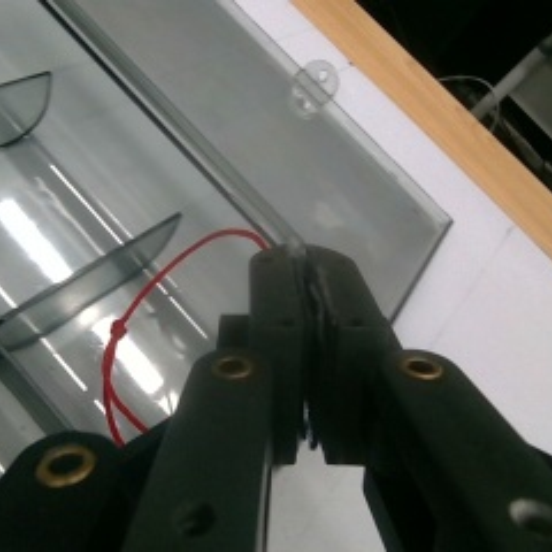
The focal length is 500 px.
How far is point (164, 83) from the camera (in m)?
0.20
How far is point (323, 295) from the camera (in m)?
0.09
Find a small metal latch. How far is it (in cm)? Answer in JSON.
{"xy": [316, 79], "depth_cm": 24.9}
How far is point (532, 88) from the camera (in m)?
1.33
